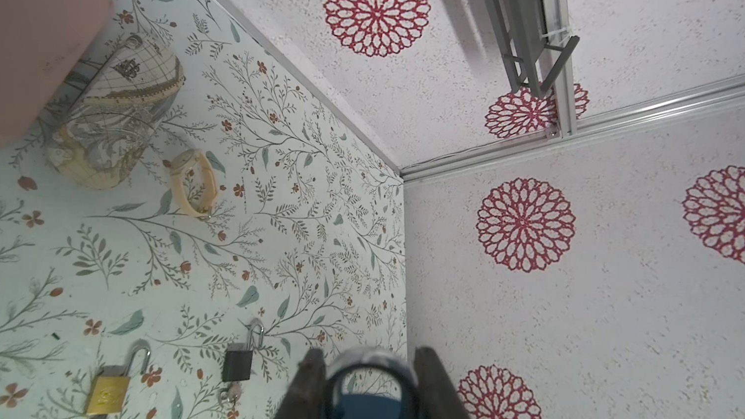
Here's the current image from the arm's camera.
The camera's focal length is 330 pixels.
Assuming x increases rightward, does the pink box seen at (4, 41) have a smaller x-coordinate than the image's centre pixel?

yes

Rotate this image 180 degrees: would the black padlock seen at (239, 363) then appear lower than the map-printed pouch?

no

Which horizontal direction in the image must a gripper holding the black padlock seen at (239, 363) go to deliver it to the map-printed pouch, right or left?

left

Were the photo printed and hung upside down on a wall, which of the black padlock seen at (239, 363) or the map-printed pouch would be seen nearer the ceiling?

the black padlock

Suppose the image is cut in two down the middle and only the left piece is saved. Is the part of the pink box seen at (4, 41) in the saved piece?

yes

